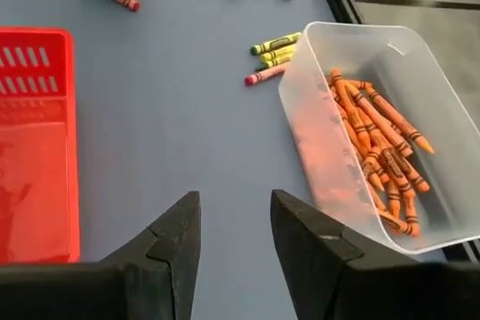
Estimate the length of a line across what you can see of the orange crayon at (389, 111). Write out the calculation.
Real size ≈ 9.1 cm
Edge pixels: (366, 88), (432, 153)
Apparent size = √((432 - 366)² + (153 - 88)²) = 93 px
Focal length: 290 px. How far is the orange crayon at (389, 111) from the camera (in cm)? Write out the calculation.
Distance = focal length · real size / apparent size = 290 · 9.1 / 93 = 28.4 cm
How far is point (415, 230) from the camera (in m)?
0.238
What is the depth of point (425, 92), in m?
0.261
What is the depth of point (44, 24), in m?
0.252
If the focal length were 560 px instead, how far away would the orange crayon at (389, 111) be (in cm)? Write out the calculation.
Distance = focal length · real size / apparent size = 560 · 9.1 / 93 = 54.8 cm
